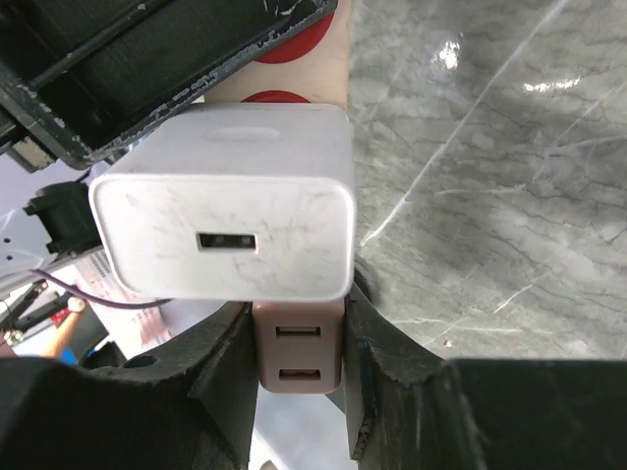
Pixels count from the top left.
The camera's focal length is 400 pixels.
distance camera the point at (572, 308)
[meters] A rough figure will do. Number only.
0.18

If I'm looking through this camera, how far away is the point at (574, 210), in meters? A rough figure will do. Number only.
0.16

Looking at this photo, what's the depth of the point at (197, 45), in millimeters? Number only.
106

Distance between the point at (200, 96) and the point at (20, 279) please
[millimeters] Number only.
477

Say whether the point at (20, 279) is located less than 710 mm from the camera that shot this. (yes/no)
Yes

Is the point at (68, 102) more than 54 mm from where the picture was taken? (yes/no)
Yes

